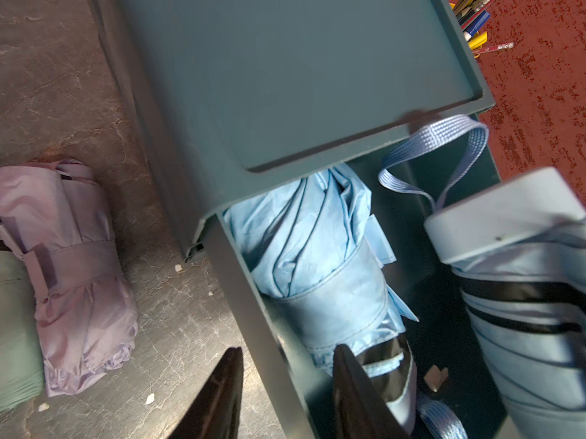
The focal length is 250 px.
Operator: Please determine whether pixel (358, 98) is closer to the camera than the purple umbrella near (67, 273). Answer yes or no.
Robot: yes
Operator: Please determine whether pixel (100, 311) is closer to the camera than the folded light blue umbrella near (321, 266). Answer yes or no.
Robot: no
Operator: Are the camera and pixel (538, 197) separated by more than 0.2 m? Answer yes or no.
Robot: no
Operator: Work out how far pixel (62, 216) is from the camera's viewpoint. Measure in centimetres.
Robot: 18.1 cm
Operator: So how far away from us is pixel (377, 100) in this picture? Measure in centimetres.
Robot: 11.5 cm
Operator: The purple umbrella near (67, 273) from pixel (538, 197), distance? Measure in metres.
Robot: 0.283 m
